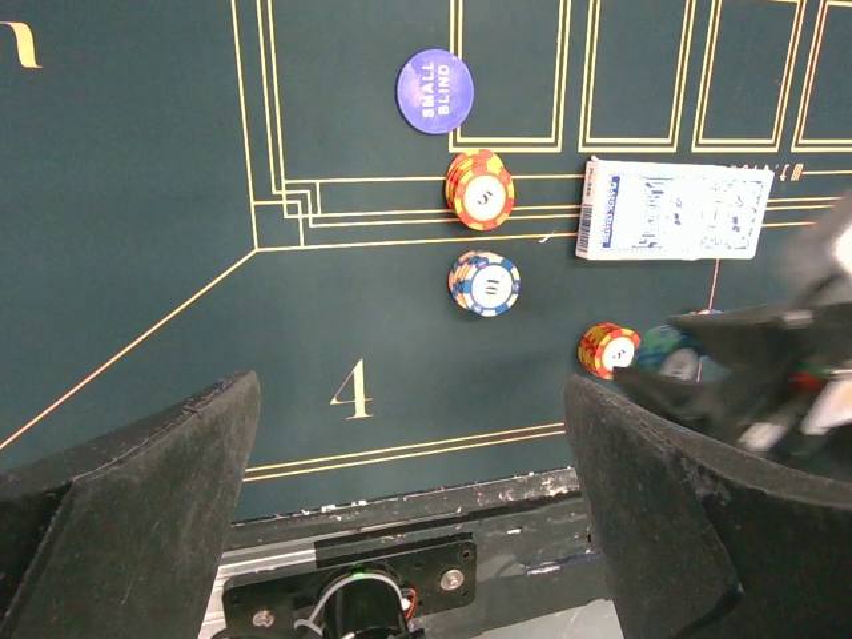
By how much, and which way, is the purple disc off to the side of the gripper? 0.013 metres right
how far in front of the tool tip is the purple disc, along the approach roughly 0.229 metres
